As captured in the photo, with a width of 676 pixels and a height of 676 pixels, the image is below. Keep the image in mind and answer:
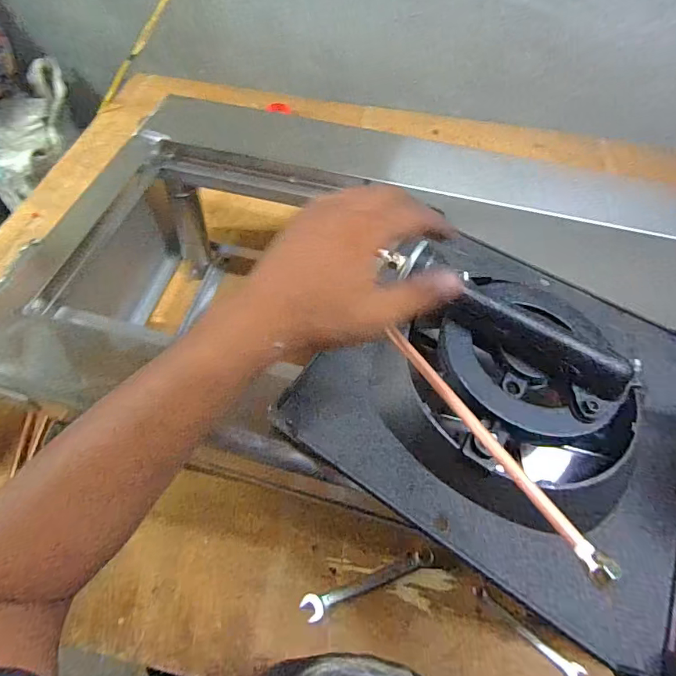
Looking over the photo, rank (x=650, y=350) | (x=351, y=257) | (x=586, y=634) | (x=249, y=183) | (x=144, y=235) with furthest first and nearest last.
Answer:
(x=144, y=235) > (x=249, y=183) > (x=650, y=350) > (x=586, y=634) > (x=351, y=257)

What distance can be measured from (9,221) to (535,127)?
1226mm

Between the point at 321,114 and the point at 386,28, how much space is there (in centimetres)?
25.0

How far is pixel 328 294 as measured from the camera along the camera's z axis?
251 millimetres

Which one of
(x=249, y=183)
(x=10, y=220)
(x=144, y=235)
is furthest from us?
(x=10, y=220)

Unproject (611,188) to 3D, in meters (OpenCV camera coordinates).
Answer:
(0.530, -0.305, 0.886)

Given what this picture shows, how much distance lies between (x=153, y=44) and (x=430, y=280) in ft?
3.84

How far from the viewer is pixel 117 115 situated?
3.155 ft

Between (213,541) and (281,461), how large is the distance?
30.0 cm

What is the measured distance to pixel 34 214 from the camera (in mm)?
806

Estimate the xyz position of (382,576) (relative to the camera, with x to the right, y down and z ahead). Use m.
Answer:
(0.049, 0.285, 0.621)

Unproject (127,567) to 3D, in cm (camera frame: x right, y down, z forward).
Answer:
(-26.4, 27.2, 58.2)

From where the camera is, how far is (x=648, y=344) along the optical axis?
458 mm

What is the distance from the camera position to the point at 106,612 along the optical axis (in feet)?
1.83

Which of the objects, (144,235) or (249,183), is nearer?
(249,183)

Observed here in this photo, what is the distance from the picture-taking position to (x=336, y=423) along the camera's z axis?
381mm

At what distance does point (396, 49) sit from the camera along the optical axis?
3.312ft

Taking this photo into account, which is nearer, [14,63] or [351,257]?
[351,257]

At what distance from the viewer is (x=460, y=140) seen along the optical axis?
1.07 metres

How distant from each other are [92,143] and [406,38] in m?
0.79

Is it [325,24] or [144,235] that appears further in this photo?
[325,24]

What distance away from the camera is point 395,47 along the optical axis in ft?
3.31

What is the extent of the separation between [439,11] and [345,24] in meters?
0.22
